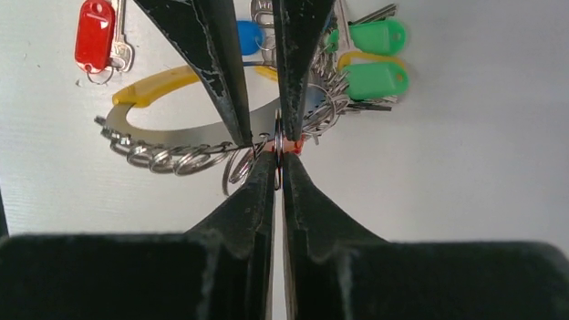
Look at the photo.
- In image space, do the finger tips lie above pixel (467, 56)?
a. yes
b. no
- b
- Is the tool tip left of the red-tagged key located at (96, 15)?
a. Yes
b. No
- b
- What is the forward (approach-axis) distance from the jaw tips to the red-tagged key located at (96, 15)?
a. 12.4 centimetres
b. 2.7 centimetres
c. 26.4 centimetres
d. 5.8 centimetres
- a
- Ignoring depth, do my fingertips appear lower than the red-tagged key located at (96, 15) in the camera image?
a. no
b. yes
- b
